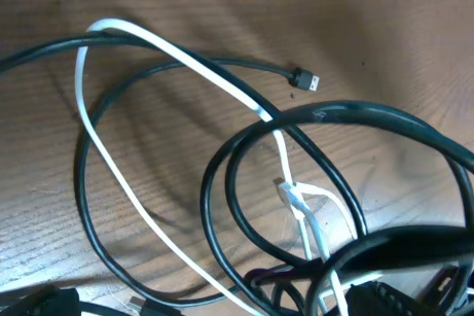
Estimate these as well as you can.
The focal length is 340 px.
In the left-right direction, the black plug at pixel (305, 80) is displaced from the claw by 3 inches right.
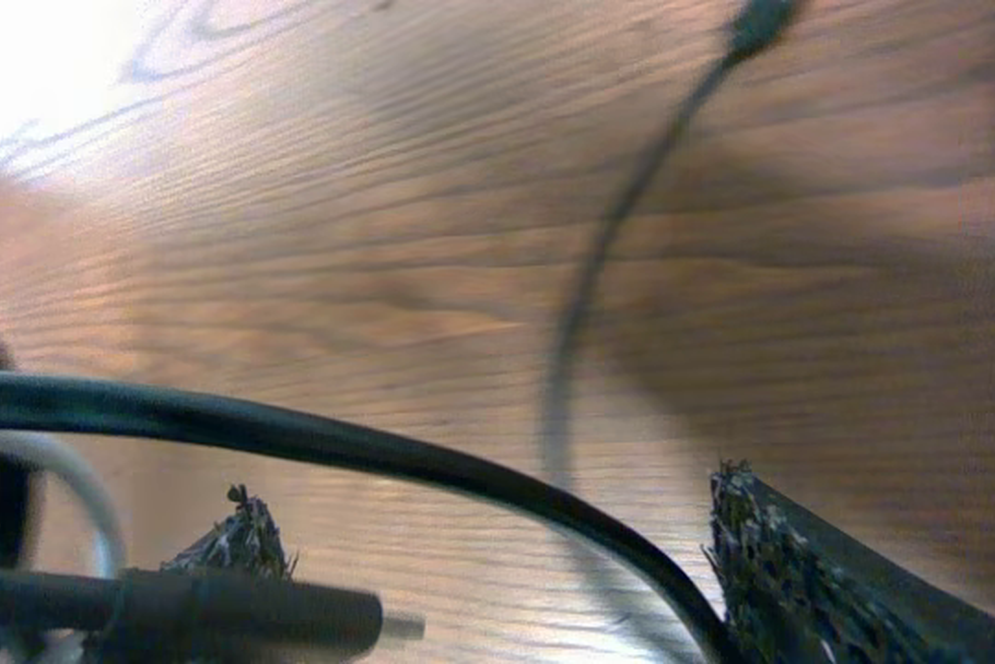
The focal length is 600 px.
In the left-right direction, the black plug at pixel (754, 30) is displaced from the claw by 3 inches right.
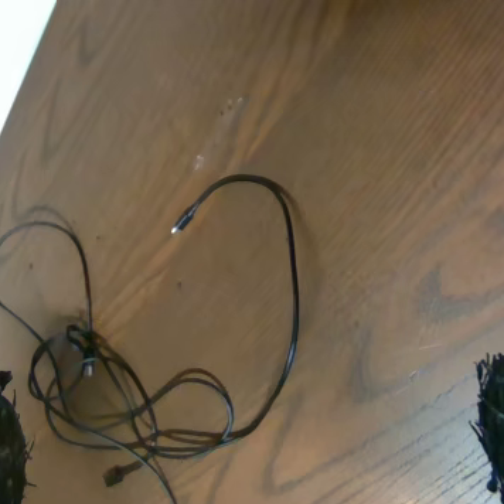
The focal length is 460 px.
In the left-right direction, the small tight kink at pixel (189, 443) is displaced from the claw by 2 inches left.
